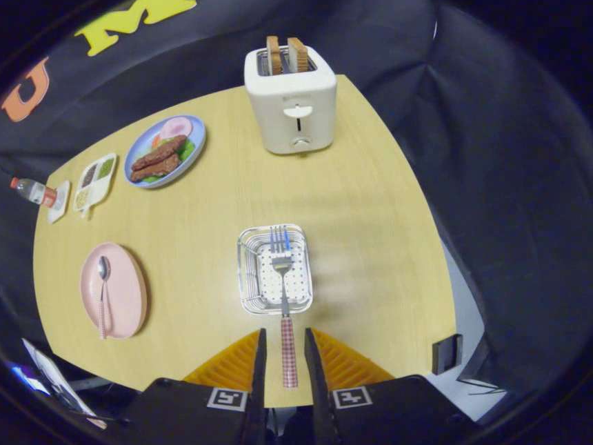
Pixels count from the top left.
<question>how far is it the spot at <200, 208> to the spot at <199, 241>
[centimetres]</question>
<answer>6.8</answer>
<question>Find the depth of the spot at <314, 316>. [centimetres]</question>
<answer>28.4</answer>
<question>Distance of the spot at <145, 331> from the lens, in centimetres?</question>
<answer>28.1</answer>
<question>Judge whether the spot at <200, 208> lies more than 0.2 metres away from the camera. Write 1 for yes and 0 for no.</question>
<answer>1</answer>
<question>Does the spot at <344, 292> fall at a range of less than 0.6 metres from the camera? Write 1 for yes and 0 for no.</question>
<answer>1</answer>
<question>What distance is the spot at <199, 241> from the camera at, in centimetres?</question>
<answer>33.6</answer>
